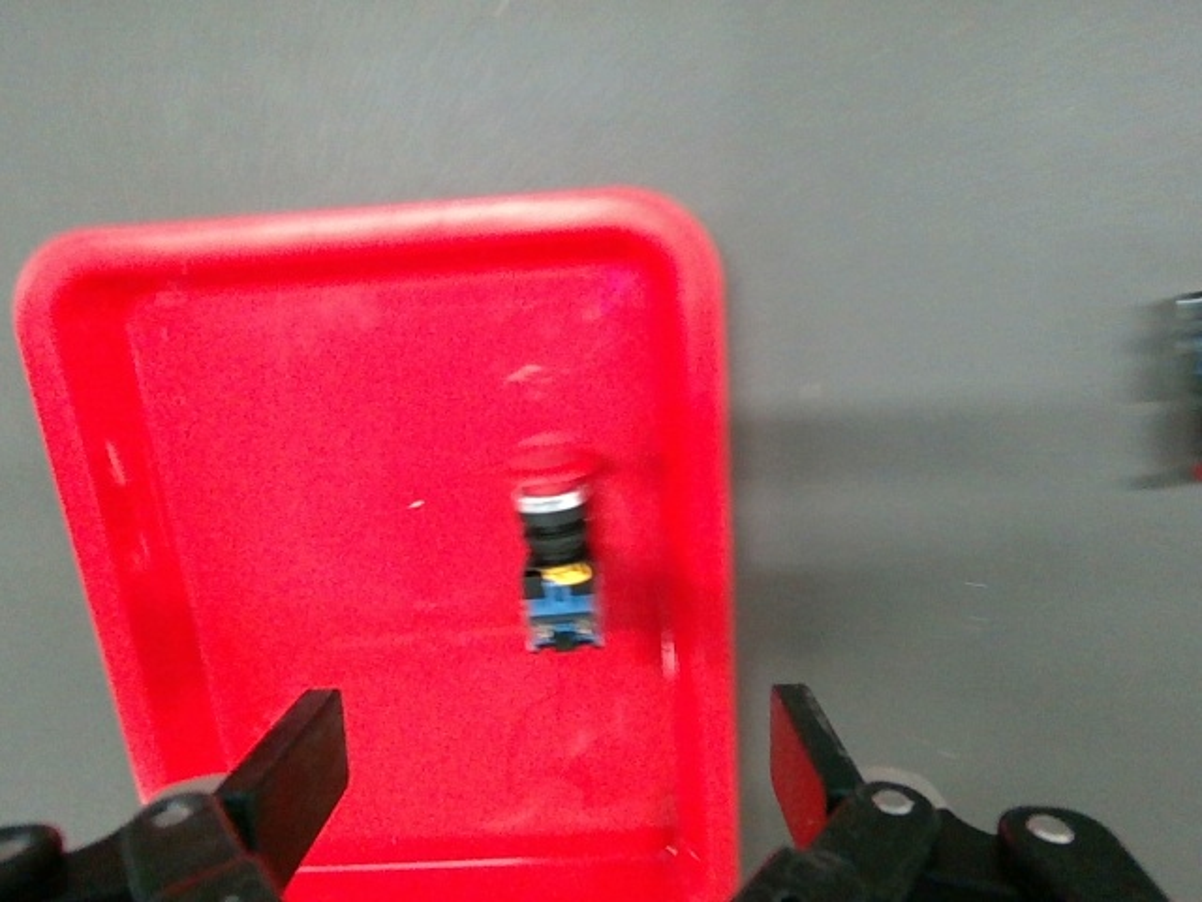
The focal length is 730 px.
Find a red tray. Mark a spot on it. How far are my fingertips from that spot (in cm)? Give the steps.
Where the fingertips would meet: at (561, 734), depth ≈ 16.4 cm
Red tray: at (293, 404), depth ≈ 30.4 cm
Forward = object depth - fingertip depth = 30.4 - 16.4 = 14.0 cm
Right of the fingertips ≈ -12.1 cm
Down from the fingertips ≈ -8.5 cm
Total distance = sqrt(forward^2 + right^2 + down^2) = sqrt(14.0^2 + (-12.1)^2 + (-8.5)^2) = 20.4 cm
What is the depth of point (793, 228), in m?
0.283
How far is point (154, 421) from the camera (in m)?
0.306
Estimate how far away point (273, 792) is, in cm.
11.8
